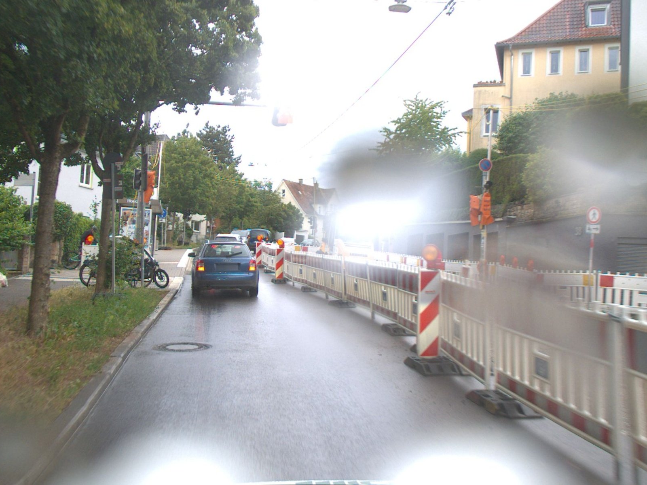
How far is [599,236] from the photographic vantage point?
60.3 feet

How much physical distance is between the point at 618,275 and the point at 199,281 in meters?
10.5

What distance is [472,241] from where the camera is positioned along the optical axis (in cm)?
2616

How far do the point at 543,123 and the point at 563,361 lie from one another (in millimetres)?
30828

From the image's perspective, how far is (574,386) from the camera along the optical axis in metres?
4.89

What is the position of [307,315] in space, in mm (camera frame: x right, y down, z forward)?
(-318, 1393, 12988)

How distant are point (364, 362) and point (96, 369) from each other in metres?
3.20

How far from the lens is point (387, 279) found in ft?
38.4

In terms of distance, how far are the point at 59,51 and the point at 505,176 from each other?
2065cm

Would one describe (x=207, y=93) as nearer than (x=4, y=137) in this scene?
No

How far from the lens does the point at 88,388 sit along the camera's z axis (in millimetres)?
6105

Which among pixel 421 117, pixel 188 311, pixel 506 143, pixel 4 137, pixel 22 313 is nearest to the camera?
pixel 22 313

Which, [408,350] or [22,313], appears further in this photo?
[22,313]

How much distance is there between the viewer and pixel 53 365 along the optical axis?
6823mm

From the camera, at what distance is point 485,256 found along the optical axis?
21.6m

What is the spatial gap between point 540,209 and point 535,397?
673 inches

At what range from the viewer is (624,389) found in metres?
4.34

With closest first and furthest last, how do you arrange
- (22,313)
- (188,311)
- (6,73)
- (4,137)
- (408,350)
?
(6,73), (408,350), (22,313), (188,311), (4,137)

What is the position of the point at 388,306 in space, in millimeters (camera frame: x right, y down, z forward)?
(1173, 1091, 11765)

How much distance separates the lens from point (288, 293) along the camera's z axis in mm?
18424

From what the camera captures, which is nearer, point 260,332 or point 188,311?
point 260,332

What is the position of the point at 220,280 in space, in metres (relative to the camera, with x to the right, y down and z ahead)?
(-2.49, 0.87, 15.73)

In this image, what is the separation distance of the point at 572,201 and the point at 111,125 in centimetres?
1350
